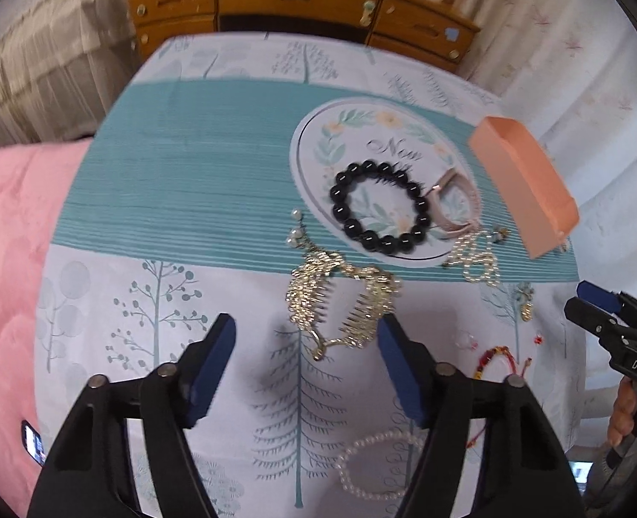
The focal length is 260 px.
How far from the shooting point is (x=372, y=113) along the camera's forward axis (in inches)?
10.08

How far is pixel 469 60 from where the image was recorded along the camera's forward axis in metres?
0.590

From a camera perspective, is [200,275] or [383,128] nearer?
[200,275]

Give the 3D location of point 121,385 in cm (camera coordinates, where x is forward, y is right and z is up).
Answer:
(6.4, -6.8, -4.5)

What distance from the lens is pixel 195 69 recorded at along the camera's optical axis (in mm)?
250

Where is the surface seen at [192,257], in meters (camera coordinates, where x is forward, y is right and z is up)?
(0.185, -0.097, 0.001)

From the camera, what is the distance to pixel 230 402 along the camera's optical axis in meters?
0.159

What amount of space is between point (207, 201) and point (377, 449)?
0.797ft

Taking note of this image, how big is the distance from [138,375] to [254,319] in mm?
107

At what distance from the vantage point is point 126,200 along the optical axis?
18.9 cm

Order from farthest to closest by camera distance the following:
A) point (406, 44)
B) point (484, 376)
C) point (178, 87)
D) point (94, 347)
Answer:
point (406, 44)
point (178, 87)
point (484, 376)
point (94, 347)

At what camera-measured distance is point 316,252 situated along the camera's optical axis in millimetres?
199

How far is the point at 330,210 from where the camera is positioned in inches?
8.33

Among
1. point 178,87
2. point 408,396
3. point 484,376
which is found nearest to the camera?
point 408,396

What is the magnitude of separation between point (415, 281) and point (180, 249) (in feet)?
0.621

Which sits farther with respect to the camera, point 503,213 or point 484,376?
point 503,213

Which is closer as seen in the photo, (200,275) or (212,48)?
(200,275)

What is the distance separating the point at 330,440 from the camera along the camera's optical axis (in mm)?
159

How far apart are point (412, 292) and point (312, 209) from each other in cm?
10.6

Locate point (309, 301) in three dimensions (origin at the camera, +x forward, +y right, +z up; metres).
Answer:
(0.187, -0.006, -0.031)

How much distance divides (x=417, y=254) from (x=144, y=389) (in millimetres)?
208

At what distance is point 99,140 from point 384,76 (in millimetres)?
377

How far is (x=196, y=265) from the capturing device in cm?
18.4
